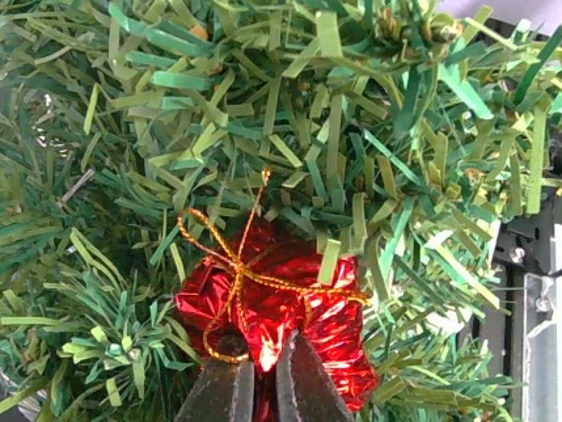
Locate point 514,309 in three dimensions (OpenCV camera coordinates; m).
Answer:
(0.213, 0.090, 0.479)

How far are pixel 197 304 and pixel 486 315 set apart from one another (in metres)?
0.434

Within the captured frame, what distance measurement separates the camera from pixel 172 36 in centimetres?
8.2

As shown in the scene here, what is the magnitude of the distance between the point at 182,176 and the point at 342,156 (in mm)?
34

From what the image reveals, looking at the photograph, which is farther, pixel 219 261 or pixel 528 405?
pixel 528 405

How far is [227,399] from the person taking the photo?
0.068 m

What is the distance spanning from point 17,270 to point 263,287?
75 mm

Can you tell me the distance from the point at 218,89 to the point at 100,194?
78mm

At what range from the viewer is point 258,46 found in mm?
80

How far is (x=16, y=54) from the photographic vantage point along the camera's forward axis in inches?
5.00

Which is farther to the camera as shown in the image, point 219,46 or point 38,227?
point 38,227

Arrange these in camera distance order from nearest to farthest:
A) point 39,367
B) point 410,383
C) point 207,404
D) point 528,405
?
point 207,404 < point 39,367 < point 410,383 < point 528,405

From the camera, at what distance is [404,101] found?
8.0 cm

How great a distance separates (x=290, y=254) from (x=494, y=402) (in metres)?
0.117

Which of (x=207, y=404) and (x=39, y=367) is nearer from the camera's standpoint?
(x=207, y=404)

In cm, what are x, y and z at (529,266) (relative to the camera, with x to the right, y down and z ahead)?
(23.7, 5.3, 49.7)

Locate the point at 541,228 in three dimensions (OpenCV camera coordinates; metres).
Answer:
(0.264, 0.018, 0.528)

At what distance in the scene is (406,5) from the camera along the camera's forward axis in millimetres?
73

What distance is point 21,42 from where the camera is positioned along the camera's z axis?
0.126 m

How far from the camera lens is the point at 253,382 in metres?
0.076

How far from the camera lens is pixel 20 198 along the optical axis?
0.134 metres

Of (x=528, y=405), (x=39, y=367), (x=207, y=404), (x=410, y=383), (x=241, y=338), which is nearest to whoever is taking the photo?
(x=207, y=404)

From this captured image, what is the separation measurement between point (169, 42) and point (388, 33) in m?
0.035
